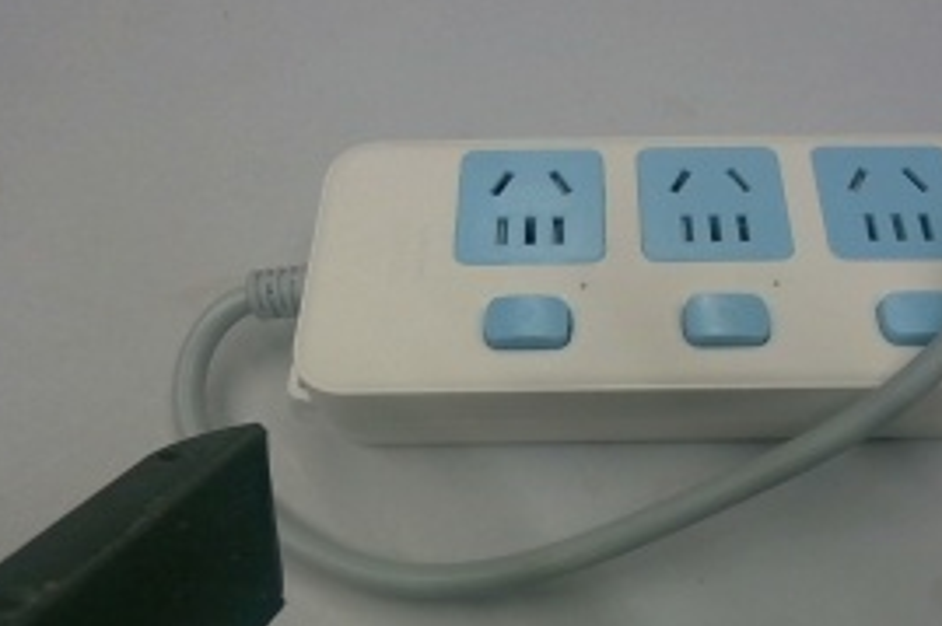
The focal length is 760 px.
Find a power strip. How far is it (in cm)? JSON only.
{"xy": [576, 288], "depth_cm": 16.4}
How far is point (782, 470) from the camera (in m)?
0.15
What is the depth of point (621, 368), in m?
0.16
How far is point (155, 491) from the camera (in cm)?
7.4
